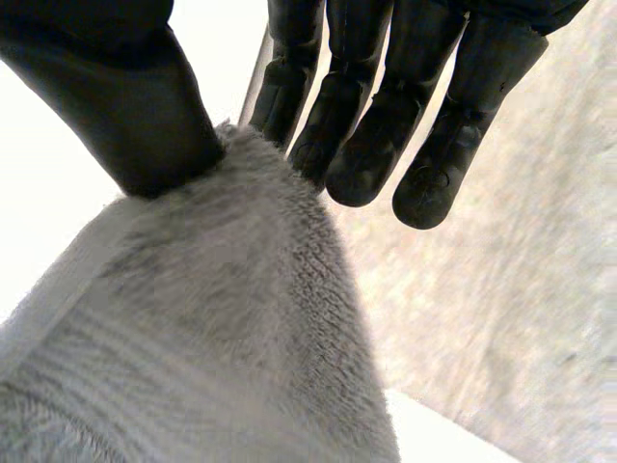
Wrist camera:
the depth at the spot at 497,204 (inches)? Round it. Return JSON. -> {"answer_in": 21}
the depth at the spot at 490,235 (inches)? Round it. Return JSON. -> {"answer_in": 21}
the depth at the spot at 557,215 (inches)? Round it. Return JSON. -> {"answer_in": 19}
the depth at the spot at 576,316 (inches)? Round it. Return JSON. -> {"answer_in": 18}
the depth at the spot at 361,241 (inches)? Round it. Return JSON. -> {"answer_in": 25}
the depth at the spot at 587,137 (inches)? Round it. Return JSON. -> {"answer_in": 19}
